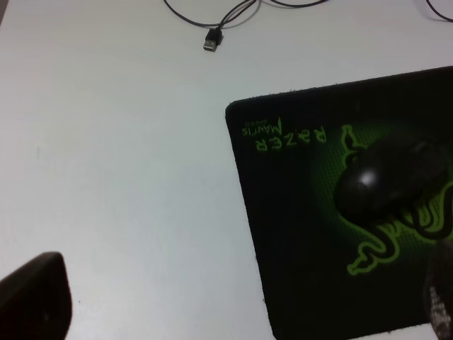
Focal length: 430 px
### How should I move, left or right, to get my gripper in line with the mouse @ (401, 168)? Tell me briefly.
Going by the photo, right.

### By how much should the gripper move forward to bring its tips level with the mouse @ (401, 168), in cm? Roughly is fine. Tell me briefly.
I'd say 23 cm.

